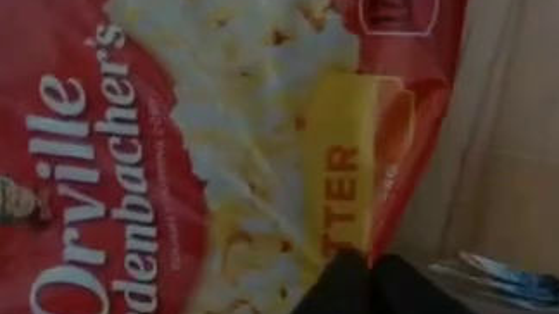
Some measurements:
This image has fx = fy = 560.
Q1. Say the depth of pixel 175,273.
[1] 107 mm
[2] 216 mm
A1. 1

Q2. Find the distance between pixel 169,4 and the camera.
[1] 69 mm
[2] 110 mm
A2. 2

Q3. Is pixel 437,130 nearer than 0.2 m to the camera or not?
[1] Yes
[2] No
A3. 1

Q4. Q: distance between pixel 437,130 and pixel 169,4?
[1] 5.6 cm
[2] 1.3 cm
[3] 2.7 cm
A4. 1

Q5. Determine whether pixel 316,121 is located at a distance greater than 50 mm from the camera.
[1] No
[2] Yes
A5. 2

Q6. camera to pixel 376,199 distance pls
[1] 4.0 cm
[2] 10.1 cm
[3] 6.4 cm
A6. 2

